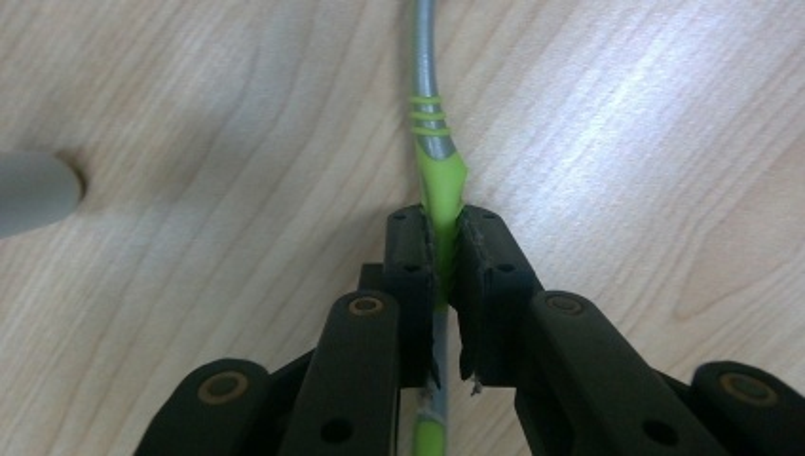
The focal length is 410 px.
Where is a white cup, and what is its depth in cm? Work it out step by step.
Location: (40, 183)
Opposite edges: (41, 154), (41, 225)
Apparent size = 225 - 154 = 71 px
Actual size ≈ 1.6 cm
Depth = focal length · actual size / apparent size = 410 · 1.6 / 71 = 9.2 cm
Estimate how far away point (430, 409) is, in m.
0.094
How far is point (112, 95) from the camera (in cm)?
10.0
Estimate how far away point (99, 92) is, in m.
0.100
